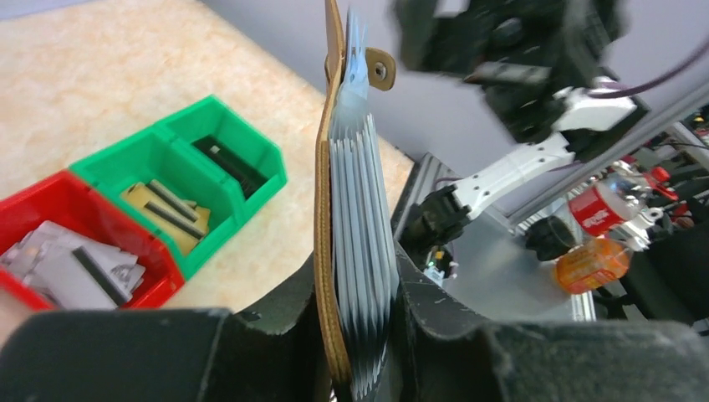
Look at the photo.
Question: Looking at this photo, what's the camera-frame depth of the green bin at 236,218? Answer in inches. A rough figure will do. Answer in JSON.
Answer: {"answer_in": 21}

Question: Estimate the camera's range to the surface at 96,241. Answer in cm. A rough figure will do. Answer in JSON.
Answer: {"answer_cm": 45}

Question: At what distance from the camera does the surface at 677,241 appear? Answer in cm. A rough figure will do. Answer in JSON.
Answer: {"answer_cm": 237}

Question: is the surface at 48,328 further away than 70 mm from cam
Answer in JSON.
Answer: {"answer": false}

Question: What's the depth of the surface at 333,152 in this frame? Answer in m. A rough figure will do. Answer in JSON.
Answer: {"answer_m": 0.10}

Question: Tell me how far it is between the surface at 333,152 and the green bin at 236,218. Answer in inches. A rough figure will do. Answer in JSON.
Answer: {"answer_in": 18}

